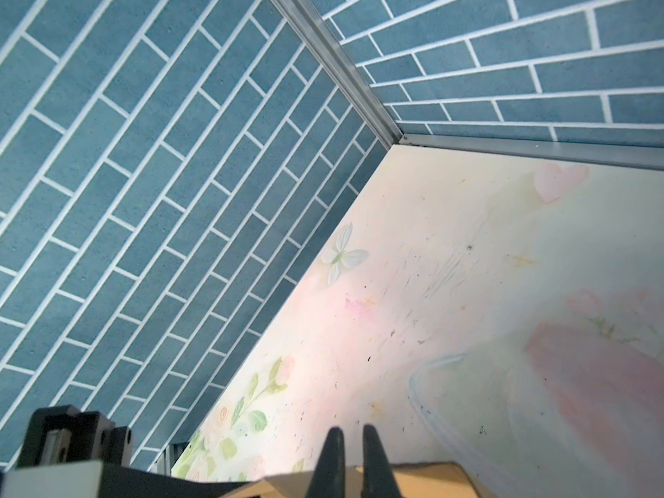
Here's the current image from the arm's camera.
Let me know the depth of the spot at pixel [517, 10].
~290 mm
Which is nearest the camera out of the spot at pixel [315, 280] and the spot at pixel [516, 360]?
the spot at pixel [516, 360]
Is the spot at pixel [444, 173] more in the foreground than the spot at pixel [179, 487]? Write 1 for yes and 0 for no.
0
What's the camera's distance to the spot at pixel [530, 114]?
~376 mm
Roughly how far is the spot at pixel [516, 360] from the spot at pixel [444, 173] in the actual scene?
~273 mm
